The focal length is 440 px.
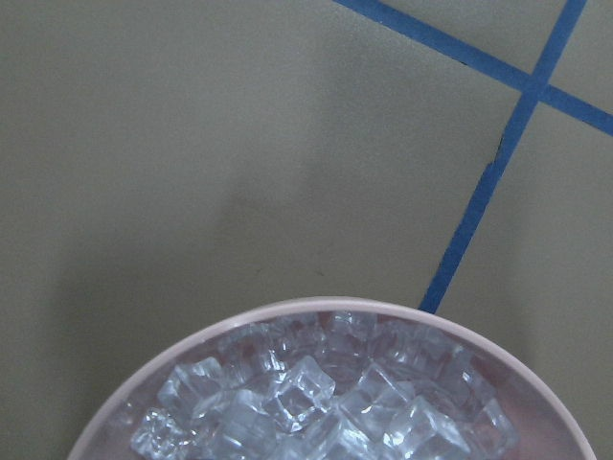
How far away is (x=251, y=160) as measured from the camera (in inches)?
9.33

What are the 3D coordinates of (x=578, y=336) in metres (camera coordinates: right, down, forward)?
(0.153, 0.061, 0.250)

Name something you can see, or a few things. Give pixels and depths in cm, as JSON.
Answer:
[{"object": "pink bowl", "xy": [326, 305], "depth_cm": 14.6}]

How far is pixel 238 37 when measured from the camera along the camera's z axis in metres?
0.23

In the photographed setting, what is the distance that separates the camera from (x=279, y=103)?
235 millimetres

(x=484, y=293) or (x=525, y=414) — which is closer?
(x=525, y=414)

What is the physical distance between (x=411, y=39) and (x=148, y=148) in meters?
0.15

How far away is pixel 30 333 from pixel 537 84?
1.005 ft

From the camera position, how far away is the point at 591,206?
244 mm

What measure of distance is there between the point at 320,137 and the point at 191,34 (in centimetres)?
8.6

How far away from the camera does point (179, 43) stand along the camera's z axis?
231 millimetres

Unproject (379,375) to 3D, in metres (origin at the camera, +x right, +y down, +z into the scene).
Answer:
(0.031, 0.062, 0.188)

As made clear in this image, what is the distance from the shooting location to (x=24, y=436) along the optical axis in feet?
0.80

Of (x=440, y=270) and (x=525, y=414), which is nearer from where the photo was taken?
(x=525, y=414)

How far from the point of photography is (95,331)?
24.2cm

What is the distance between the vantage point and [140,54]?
231 mm

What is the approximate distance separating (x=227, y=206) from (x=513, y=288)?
16.4 centimetres
